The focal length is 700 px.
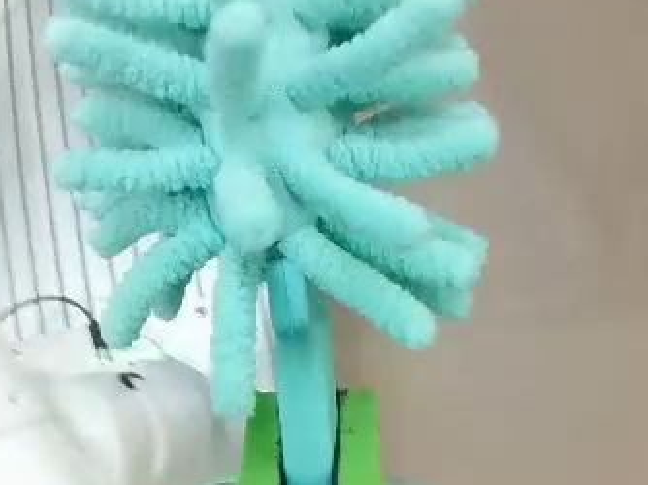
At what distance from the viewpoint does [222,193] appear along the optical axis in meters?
0.101

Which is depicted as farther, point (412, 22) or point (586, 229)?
point (586, 229)

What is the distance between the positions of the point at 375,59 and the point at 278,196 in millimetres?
24

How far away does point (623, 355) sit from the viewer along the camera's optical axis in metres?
0.519

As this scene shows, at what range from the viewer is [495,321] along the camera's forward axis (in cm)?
53.2

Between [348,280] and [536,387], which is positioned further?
[536,387]

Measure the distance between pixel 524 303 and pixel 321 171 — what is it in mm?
465

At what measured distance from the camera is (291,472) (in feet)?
0.397

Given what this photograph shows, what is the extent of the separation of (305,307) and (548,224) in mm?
468

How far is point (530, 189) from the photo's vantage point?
0.547 m

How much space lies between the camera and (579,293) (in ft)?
1.740

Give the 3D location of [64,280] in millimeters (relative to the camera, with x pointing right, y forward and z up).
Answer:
(-279, 720, -40)

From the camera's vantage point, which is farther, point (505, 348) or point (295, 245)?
point (505, 348)

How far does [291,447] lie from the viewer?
12.0 cm

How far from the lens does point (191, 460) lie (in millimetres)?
576

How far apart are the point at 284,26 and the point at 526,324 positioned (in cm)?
47.4

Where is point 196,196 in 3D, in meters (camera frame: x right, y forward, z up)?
(-0.020, 0.110, 0.007)

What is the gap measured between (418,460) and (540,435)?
9.8 centimetres

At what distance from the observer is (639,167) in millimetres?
542

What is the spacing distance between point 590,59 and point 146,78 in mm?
544

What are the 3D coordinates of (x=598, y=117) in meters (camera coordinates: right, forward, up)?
(0.230, 0.552, 0.106)
